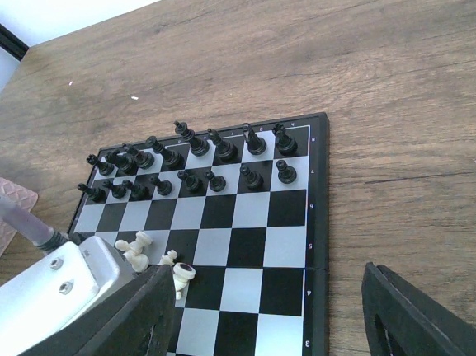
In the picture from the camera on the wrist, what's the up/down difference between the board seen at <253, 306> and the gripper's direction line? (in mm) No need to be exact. 117 down
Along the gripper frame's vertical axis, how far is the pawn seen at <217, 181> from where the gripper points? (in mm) 61 down
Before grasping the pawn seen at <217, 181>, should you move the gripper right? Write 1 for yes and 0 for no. 0
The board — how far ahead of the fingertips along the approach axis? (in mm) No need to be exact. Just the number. 97
